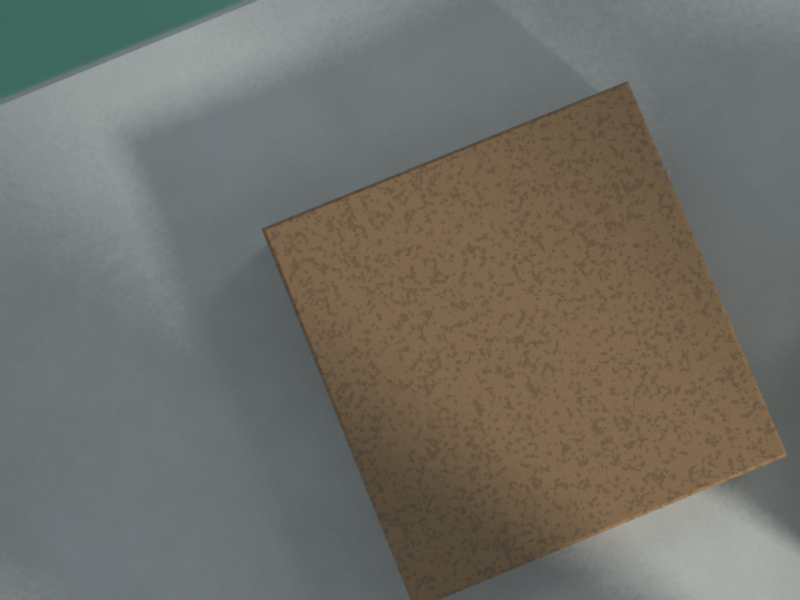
| the box located at x=522, y=344 depth (from camera) | 26.9 centimetres |
| the surface at x=233, y=518 depth (from camera) | 28.8 centimetres |
| the surface at x=442, y=384 depth (from camera) | 26.8 centimetres |
